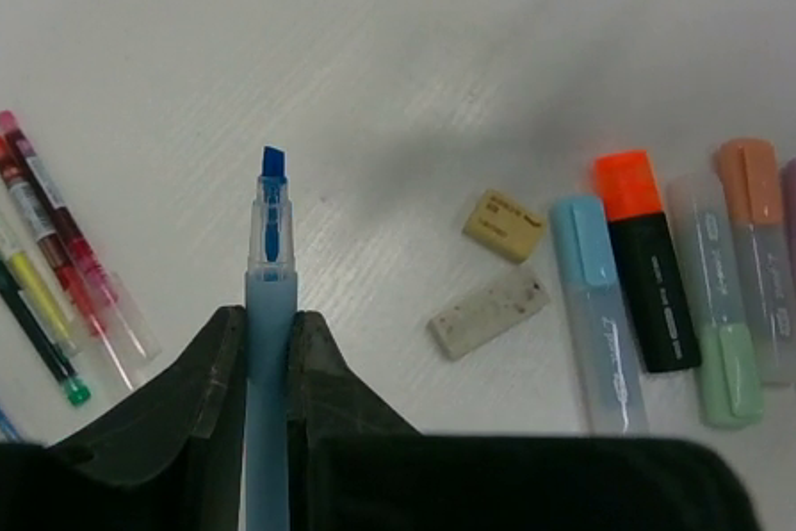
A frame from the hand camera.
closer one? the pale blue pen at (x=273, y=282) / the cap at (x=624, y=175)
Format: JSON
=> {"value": "pale blue pen"}
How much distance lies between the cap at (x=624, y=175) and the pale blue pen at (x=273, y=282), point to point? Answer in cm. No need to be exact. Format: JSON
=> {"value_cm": 25}
